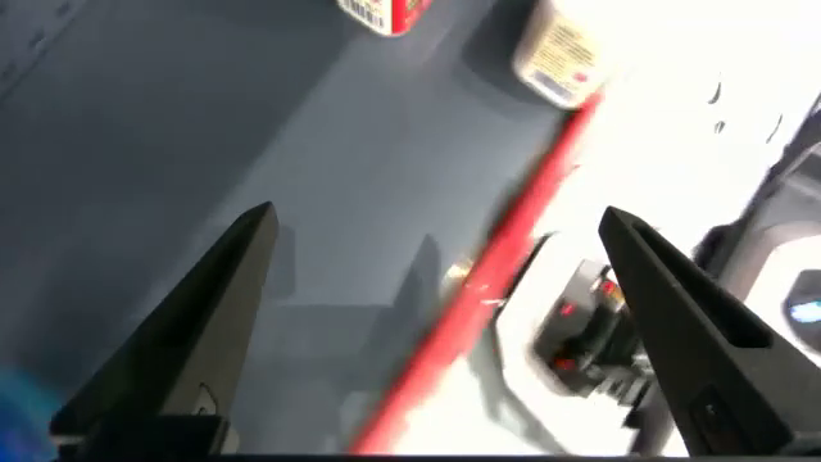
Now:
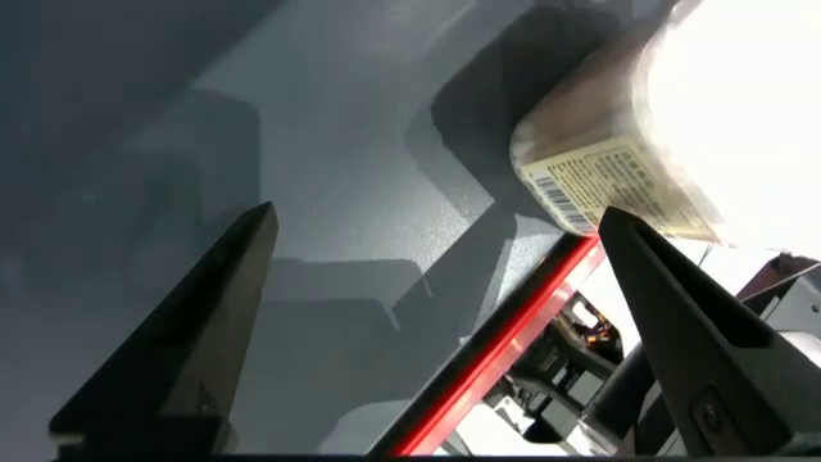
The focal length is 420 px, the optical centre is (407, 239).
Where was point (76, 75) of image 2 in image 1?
[244, 113]
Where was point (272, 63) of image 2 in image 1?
[344, 85]
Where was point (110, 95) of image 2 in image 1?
[262, 120]
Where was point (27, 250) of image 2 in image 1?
[231, 209]
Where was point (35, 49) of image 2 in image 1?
[223, 105]
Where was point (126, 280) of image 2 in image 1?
[283, 218]
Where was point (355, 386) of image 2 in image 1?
[424, 263]
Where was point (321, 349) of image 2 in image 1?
[398, 243]
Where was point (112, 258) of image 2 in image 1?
[274, 207]
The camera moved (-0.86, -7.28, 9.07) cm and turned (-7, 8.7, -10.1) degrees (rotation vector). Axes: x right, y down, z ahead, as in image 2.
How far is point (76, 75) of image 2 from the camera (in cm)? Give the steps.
Same point in image 1: (244, 113)
Lens distortion: small
Without the rotation = (244, 113) rotated by (7, -8.7, 10.1) degrees = (188, 6)
Disparity in x = 188 - 76 = 112 px
Pixels from centre = 188 - 407 = -219 px
Depth = (focal length · move right - pixels from centre · move ahead) / disparity = (420 · (-0.86) - (-219) · 9.07) / 112 = (-361.2 - (-1986.33)) / 112 = 1625.13 / 112 = 14.5 cm
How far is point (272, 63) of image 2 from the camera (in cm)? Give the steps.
Same point in image 1: (344, 85)
Lens distortion: small
Without the rotation = (344, 85) rotated by (7, -8.7, 10.1) degrees = (307, 2)
Disparity in y = 2 - 63 = -61 px
Pixels from centre = 2 - 239 = -237 px
Depth = (focal length · move down - pixels from centre · move ahead) / disparity = (420 · (-7.28) - (-237) · 9.07) / (-61) = (-3057.6 - (-2149.59)) / (-61) = -908.01 / (-61) = 14.9 cm
